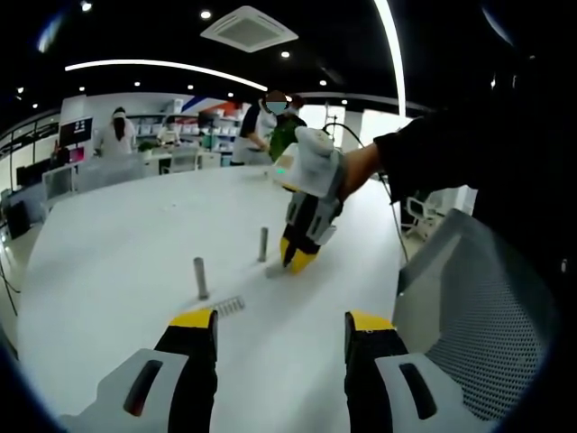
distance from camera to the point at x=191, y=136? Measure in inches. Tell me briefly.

Depth: 160.8in.

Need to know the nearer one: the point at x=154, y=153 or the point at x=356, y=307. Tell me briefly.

the point at x=356, y=307

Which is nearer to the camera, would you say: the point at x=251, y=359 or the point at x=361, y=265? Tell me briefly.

The point at x=251, y=359 is nearer.

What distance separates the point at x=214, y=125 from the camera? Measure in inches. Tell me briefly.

Close to 141.2in.

